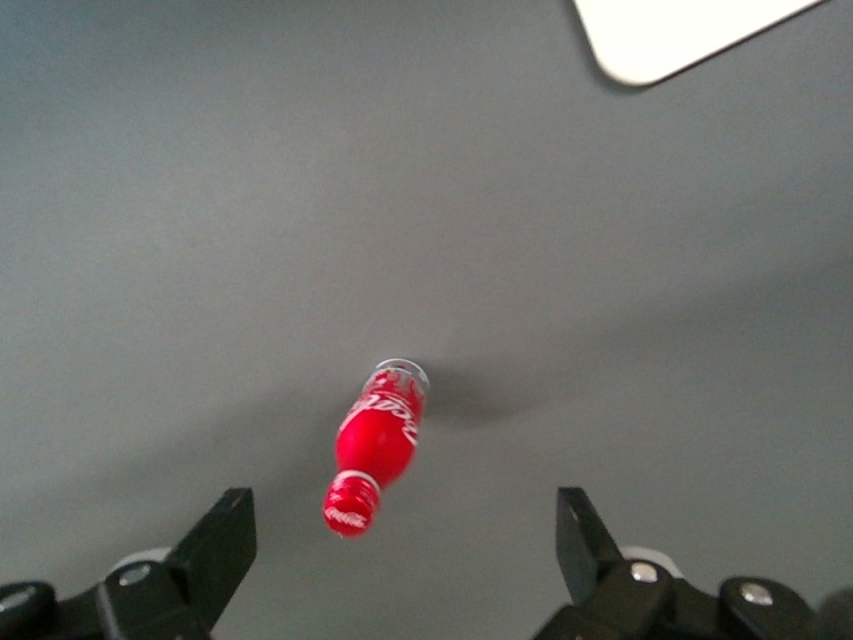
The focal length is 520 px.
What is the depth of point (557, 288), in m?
0.406
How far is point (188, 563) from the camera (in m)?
0.106
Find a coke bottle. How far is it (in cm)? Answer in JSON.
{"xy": [377, 434], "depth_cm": 31.3}
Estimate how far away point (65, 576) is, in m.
0.496
